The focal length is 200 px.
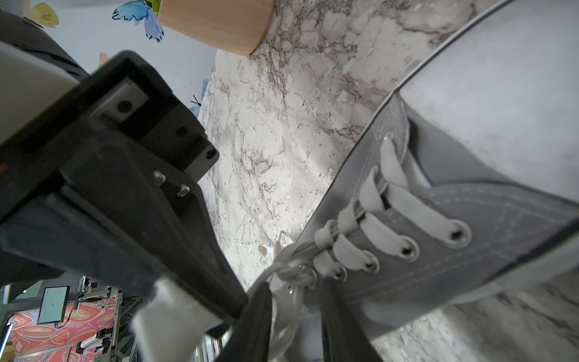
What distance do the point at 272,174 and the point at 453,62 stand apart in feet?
0.60

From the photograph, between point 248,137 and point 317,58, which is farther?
point 248,137

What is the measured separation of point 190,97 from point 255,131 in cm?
41.4

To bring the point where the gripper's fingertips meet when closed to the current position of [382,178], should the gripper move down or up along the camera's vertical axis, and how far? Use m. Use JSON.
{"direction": "up", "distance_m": 0.051}

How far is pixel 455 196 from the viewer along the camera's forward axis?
67 mm

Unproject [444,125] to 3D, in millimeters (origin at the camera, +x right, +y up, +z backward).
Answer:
(55, 18, -73)

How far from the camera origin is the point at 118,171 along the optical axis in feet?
0.20

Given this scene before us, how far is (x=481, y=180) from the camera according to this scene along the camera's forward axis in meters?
0.06

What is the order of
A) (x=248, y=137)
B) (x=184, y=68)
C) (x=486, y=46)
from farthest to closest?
(x=184, y=68) > (x=248, y=137) > (x=486, y=46)

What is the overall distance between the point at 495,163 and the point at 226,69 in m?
0.45

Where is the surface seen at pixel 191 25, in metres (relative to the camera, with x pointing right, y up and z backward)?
(-0.123, 0.179, -0.252)

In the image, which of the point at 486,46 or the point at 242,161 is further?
the point at 242,161

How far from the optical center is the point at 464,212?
0.216 feet

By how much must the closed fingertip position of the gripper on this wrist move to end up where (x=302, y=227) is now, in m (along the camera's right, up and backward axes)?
(0.011, 0.010, -0.089)

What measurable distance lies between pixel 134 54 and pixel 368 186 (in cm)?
10.5

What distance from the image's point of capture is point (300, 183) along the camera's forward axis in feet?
0.64

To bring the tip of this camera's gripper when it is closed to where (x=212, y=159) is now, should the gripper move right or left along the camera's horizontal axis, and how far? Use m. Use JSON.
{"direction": "left", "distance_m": 0.048}

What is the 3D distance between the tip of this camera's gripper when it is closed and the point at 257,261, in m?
0.15

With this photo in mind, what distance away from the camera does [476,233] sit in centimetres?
6.5

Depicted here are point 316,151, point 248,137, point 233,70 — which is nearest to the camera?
point 316,151

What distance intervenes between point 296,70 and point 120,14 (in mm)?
490

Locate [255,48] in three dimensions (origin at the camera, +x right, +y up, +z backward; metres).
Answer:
(-0.054, 0.186, -0.307)

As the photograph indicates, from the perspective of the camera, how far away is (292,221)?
19.7 cm

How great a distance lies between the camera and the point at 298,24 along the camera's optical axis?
232 mm

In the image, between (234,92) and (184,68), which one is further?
(184,68)

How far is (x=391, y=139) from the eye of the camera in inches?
3.56

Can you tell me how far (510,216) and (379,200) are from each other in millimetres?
38
